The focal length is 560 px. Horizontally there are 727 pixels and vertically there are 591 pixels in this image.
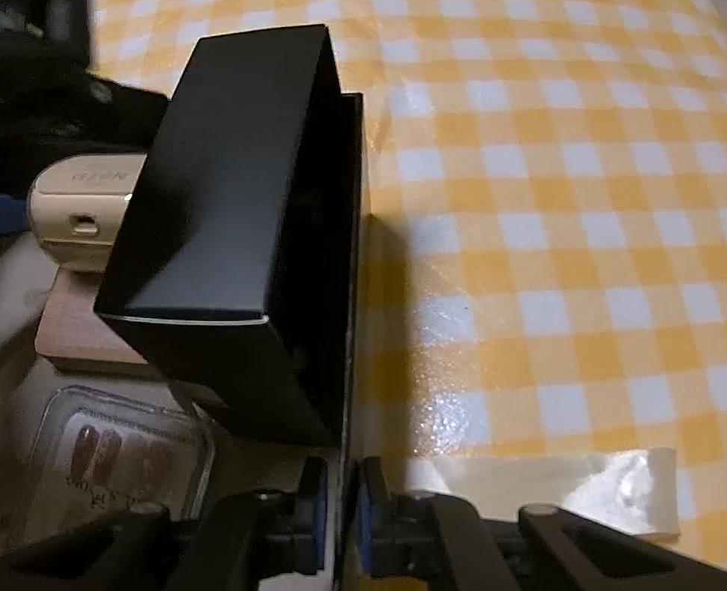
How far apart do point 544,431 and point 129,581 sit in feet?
0.53

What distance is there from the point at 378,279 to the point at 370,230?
0.077ft

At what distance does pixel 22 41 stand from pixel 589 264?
213 mm

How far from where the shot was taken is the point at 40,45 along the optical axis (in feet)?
0.31

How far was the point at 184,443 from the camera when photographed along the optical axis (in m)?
0.19

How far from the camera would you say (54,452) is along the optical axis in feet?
0.63

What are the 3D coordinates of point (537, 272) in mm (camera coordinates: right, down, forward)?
(70, -10, 219)

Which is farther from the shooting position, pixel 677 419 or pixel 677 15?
pixel 677 15

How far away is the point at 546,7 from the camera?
292 millimetres

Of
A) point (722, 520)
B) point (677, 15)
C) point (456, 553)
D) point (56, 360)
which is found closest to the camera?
point (456, 553)

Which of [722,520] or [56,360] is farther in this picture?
[56,360]

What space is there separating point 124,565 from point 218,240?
73 millimetres

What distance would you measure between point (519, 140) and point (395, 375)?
0.13 m

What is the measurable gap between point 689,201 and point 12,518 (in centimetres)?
33.2

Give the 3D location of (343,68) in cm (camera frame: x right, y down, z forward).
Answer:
(-0.9, -11.7, 27.1)

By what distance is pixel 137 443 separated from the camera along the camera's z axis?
191 millimetres

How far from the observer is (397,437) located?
7.54 inches

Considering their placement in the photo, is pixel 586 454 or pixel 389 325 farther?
pixel 389 325

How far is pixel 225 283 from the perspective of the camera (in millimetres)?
112

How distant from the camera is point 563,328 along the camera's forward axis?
0.21 meters

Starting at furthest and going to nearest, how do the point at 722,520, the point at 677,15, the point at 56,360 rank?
the point at 677,15, the point at 56,360, the point at 722,520

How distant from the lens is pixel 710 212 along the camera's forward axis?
230 millimetres

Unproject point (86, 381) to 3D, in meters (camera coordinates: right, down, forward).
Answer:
(-0.112, 0.034, 0.205)
